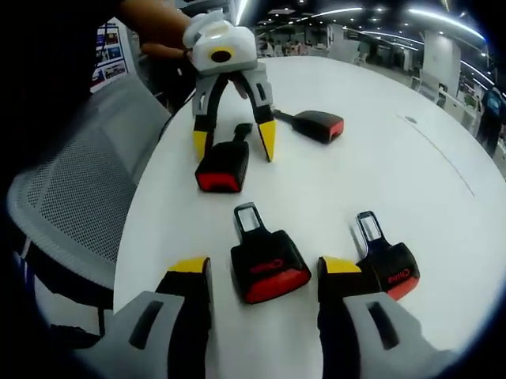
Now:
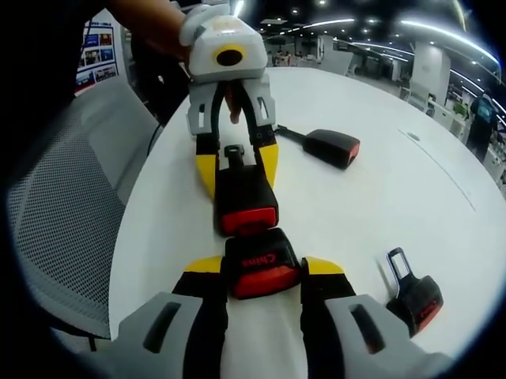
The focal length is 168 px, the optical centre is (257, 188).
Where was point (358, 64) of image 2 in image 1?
[368, 53]
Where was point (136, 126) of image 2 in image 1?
[148, 117]
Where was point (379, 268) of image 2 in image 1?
[351, 231]
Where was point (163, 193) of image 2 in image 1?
[171, 168]
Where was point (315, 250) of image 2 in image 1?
[288, 209]
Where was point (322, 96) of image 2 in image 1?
[323, 83]
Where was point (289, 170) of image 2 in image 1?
[277, 146]
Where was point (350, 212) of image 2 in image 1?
[328, 180]
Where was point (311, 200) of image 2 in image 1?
[292, 169]
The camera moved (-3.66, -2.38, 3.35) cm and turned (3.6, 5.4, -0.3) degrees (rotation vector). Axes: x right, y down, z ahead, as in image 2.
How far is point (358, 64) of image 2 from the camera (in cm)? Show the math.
Match in image 1: (368, 53)
Lens distortion: too large to triangulate
Depth by eye ≈ 314.6 cm
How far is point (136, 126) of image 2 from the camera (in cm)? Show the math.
Match in image 1: (148, 117)
Lens distortion: too large to triangulate
Depth by eye ≈ 31.1 cm
